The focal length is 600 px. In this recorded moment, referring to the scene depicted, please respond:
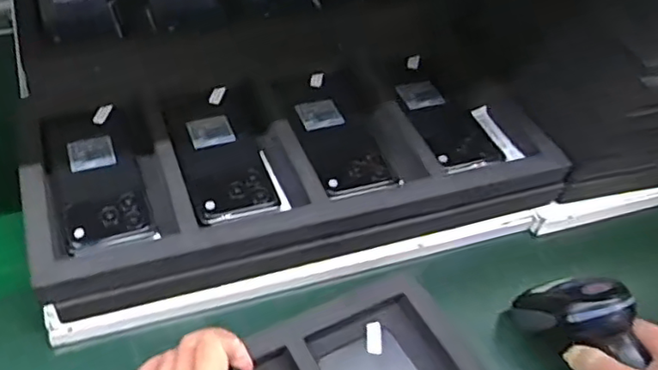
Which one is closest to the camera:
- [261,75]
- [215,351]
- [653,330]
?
[215,351]

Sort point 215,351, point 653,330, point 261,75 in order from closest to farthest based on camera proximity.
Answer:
point 215,351 → point 653,330 → point 261,75

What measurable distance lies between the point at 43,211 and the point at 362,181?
27.7cm

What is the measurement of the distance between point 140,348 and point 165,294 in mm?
55

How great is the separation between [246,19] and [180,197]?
0.784 feet

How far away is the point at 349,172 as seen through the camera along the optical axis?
551mm

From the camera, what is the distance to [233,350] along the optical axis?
40.4 cm

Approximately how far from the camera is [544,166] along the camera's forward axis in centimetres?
56.7

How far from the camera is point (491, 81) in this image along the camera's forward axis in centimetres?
64.7

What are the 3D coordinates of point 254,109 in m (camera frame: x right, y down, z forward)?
(-0.074, -0.075, 0.585)

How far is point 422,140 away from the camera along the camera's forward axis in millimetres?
569

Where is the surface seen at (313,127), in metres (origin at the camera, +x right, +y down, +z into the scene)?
(-0.017, -0.056, 0.582)

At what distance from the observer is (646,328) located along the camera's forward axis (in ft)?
1.646

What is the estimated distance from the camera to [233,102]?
585mm

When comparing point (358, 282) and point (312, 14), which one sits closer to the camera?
point (358, 282)

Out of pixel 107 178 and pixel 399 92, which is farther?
pixel 399 92

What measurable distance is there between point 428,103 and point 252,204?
0.685 feet

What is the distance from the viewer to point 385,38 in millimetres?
665

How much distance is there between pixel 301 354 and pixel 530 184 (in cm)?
25.2

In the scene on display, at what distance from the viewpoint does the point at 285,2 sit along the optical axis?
0.651m

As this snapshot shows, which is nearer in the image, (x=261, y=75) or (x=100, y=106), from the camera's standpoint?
(x=100, y=106)

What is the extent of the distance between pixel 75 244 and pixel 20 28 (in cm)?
25.9

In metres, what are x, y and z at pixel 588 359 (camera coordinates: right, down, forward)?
(0.187, 0.129, 0.499)
